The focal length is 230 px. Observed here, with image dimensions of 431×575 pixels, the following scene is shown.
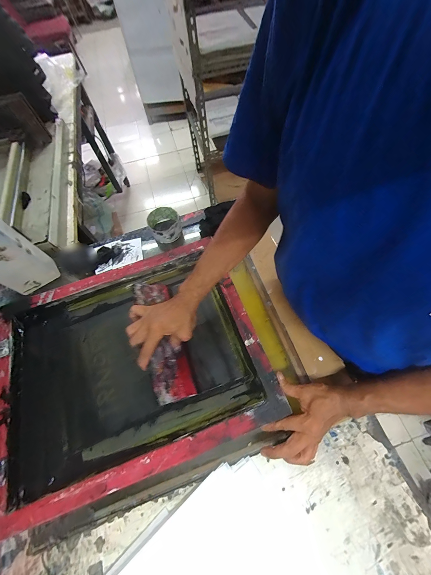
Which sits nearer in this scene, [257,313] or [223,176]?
[257,313]

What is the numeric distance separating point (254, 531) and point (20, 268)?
2.175 feet

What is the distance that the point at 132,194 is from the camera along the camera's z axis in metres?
1.756

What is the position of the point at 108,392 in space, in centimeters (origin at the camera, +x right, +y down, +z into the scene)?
(-21.0, 20.6, 44.6)

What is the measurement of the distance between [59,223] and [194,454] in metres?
0.712

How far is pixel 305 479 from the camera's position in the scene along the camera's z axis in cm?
38.5

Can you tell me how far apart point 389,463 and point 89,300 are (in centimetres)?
66.8

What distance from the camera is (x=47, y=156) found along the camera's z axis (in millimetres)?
787

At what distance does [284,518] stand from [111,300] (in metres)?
0.522

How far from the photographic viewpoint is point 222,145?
1265 millimetres

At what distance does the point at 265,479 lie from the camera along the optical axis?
389 millimetres

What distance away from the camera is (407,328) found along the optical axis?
20.7 centimetres

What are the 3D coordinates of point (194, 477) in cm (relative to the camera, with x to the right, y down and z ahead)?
(-3.6, 32.8, 39.2)

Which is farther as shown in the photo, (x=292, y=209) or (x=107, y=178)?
(x=107, y=178)

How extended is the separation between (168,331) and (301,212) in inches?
11.26

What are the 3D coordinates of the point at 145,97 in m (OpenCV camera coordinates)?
(-0.603, -1.624, 1.947)

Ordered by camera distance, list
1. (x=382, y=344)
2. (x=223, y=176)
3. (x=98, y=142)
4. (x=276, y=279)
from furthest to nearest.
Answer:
(x=223, y=176), (x=98, y=142), (x=276, y=279), (x=382, y=344)

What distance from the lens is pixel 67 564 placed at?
35.2cm

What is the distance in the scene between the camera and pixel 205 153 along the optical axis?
4.065 feet

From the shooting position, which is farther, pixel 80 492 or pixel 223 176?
pixel 223 176

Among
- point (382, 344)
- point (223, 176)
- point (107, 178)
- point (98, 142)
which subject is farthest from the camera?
point (223, 176)

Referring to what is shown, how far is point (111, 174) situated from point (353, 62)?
166.3 centimetres

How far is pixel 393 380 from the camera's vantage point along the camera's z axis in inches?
13.91
